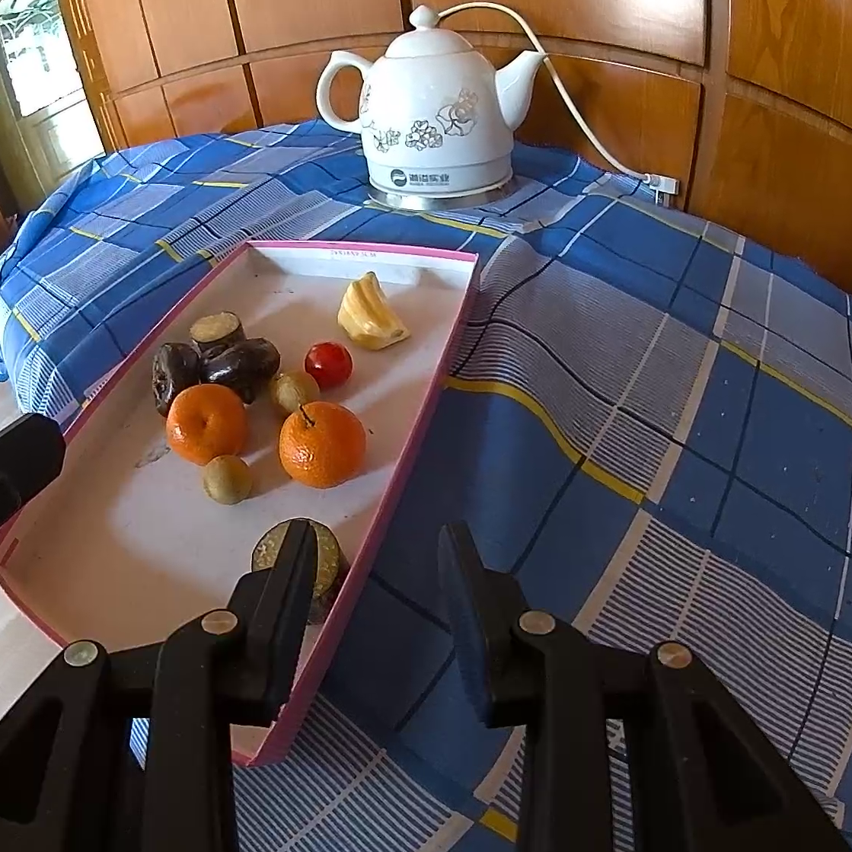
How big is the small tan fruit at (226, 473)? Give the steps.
Real span ≈ 2.3 cm
Edge pixels: (226, 455), (226, 504)
Span in the image = 504 - 455 = 49 px
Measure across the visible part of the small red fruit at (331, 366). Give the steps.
Real span ≈ 2.6 cm
Edge pixels: (313, 345), (344, 381)
Span in the image = sqrt((344 - 313)^2 + (381 - 345)^2) = 48 px
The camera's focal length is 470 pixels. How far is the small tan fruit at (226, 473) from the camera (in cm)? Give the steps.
Distance = focal length * real span / span in the image = 470 * 2.3 / 49 = 22.1 cm
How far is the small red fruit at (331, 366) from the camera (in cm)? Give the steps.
Distance = focal length * real span / span in the image = 470 * 2.6 / 48 = 25.5 cm
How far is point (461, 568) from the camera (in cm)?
9.7
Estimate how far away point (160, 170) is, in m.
0.69
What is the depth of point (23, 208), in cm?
295.9
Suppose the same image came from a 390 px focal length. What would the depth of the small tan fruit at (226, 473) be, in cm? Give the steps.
Distance = focal length * real span / span in the image = 390 * 2.3 / 49 = 18.3 cm
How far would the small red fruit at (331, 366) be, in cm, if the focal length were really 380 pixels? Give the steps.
Distance = focal length * real span / span in the image = 380 * 2.6 / 48 = 20.6 cm
